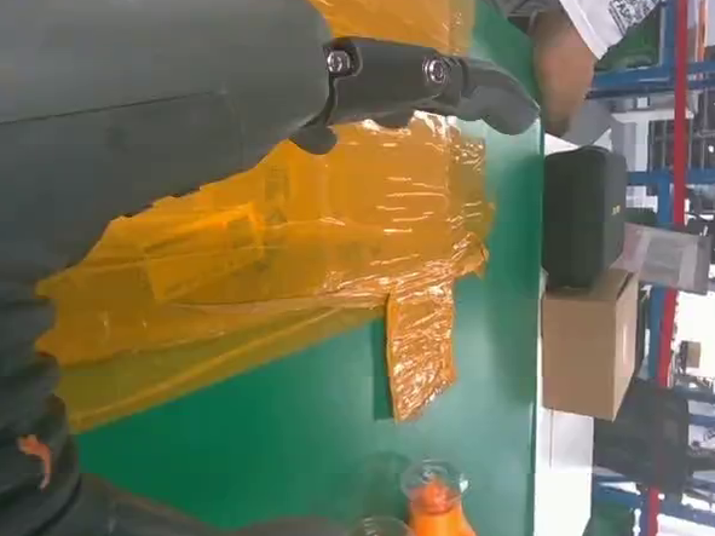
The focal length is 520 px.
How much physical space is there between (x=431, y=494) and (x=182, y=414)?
0.27m

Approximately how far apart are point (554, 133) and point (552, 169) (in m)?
0.07

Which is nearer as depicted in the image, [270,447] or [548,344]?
[270,447]

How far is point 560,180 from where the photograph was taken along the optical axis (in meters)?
0.79

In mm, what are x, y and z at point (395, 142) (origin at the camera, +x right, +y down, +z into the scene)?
(34, -109, 448)

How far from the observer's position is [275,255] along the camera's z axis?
1.088ft

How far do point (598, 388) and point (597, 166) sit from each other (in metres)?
0.36

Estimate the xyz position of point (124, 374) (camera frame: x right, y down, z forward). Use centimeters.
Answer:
(-11.1, 5.1, 26.4)

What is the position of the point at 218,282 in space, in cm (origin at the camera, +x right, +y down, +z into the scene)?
(-7.6, 0.8, 29.9)

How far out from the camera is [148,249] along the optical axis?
0.26 metres

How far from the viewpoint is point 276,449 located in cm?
35.0

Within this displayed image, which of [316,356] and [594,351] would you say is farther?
[594,351]

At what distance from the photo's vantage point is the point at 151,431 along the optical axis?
27.7cm

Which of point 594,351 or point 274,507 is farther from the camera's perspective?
point 594,351

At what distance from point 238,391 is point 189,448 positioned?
0.04 meters

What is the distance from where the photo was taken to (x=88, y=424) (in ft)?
0.83

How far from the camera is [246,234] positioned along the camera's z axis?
31.3 centimetres

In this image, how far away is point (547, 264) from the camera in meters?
0.81

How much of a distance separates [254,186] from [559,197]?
0.62m

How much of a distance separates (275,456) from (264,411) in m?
0.03

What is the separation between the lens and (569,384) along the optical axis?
2.702ft
